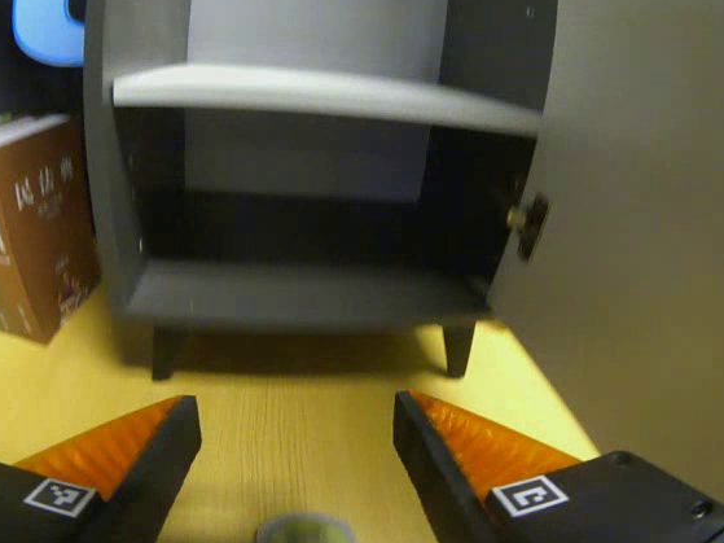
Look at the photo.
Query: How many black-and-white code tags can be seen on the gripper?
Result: Two tags
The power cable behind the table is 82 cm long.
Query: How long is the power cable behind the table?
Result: The power cable is 82 cm long.
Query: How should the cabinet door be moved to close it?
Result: Swing it gently on its hinges
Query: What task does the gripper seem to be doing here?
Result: It seems to be working at a small open cabinet, perhaps to put something in it or to shut its door.
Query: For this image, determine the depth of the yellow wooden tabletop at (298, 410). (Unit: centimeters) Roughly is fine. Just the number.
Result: 40
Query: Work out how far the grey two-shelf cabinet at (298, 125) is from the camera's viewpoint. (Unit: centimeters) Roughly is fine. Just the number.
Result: 52
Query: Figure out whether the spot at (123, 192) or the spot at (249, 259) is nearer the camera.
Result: spot at (123, 192)
